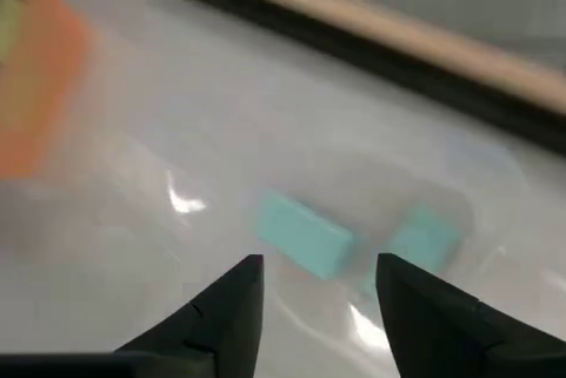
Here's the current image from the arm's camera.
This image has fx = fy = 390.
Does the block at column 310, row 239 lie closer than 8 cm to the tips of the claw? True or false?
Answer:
false
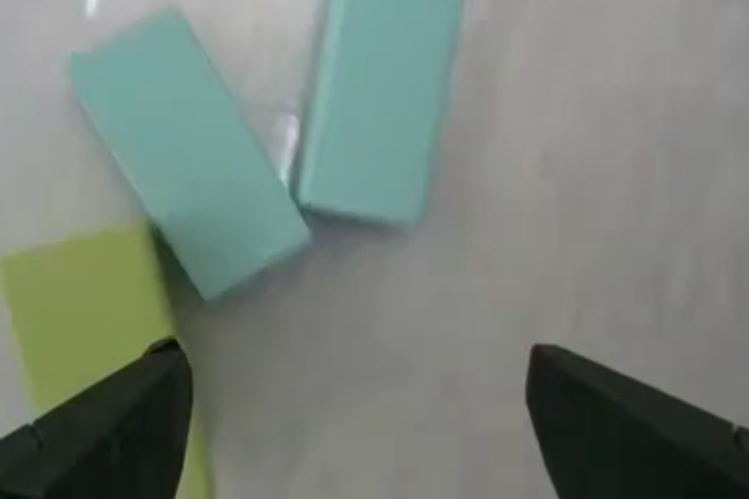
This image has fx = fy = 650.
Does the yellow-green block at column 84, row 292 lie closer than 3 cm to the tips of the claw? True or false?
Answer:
false
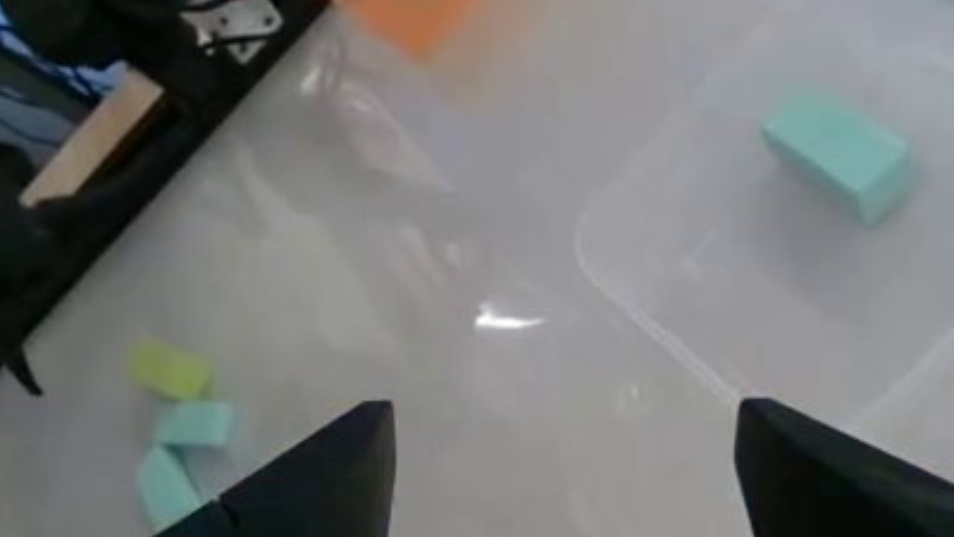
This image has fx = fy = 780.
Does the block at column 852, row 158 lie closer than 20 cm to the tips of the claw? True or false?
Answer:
false
